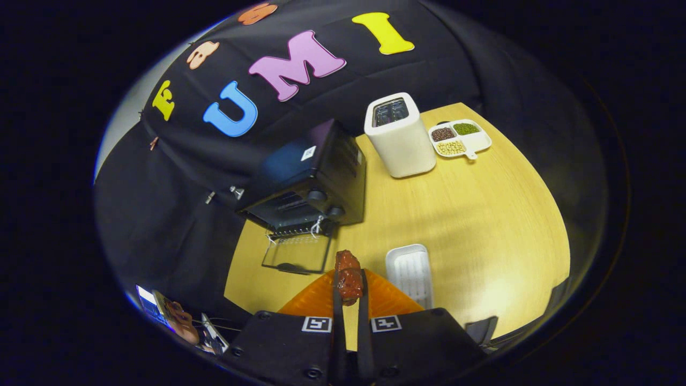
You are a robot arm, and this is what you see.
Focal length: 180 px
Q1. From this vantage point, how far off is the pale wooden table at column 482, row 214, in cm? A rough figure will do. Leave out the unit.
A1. 26

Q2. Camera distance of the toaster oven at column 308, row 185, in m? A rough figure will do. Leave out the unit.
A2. 0.30

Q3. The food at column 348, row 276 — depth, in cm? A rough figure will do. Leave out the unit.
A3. 12

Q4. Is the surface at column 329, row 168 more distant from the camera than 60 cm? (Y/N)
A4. N

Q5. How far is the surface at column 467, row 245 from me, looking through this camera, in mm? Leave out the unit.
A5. 252

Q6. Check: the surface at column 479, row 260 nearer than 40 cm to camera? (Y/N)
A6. Y

